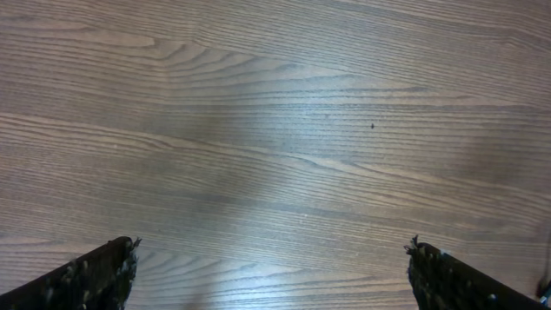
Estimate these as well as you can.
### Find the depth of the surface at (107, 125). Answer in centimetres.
about 36.8 centimetres

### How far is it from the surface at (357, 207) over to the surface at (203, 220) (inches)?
about 8.6 inches

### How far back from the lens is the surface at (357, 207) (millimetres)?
about 404 millimetres

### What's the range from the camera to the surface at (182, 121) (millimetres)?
about 374 millimetres

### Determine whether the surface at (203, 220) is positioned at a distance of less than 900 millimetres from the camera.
yes

